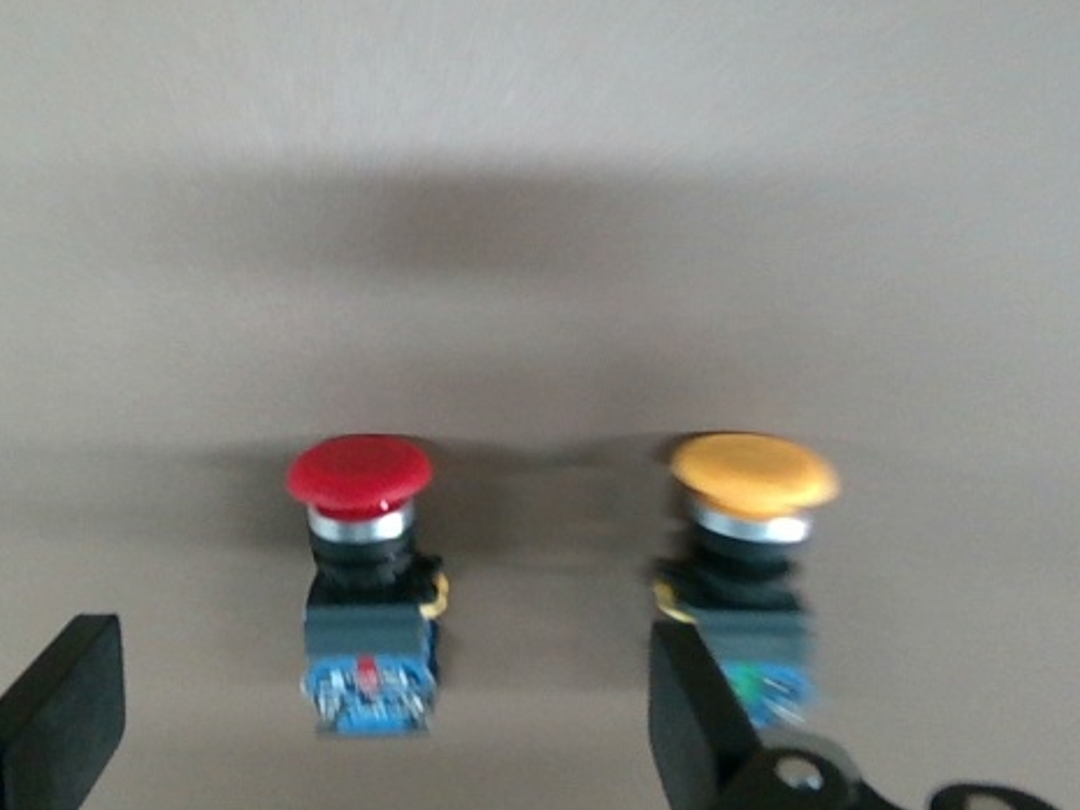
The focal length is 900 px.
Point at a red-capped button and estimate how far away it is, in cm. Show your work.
Pixel: (358, 474)
Edge pixels: (286, 478), (433, 478)
Span in the image = 433 − 286 = 147 px
Actual span ≈ 4.0 cm
Depth = focal length × actual span ÷ span in the image = 900 × 4.0 ÷ 147 = 24.5 cm
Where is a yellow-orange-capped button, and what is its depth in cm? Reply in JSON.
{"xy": [756, 479], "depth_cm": 23.8}
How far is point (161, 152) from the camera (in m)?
0.25
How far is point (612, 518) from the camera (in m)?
0.27
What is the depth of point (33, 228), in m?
0.26
